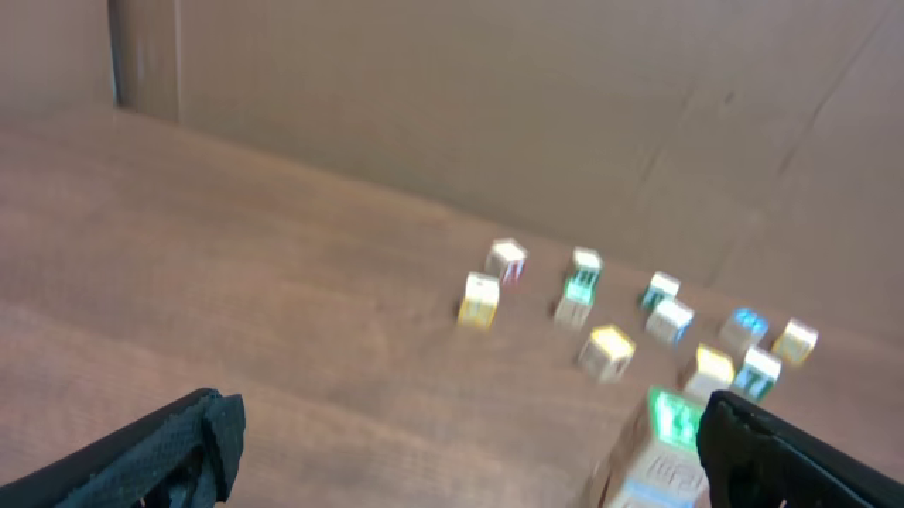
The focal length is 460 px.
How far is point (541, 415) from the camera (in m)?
0.341
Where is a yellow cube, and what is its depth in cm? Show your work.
Position in the image: (795, 343)
Opposite edges: (784, 359), (806, 326)
Apparent span = √((806 − 784)² + (359 − 326)²) = 40 px
Physical span ≈ 4.4 cm
Distance from the camera = focal length × physical span ÷ apparent span = 460 × 4.4 ÷ 40 = 50.6 cm
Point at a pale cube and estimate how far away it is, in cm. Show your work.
Position in the image: (506, 258)
Opposite edges: (489, 255), (522, 267)
Apparent span = √((522 − 489)² + (267 − 255)²) = 35 px
Physical span ≈ 3.7 cm
Distance from the camera = focal length × physical span ÷ apparent span = 460 × 3.7 ÷ 35 = 48.6 cm
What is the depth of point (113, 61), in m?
0.651
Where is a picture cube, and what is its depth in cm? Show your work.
Position in the image: (603, 359)
Opposite edges: (593, 375), (620, 330)
Apparent span = √((620 − 593)² + (375 − 330)²) = 52 px
Physical span ≈ 4.7 cm
Distance from the camera = focal length × physical span ÷ apparent span = 460 × 4.7 ÷ 52 = 41.6 cm
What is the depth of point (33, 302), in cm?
30.8
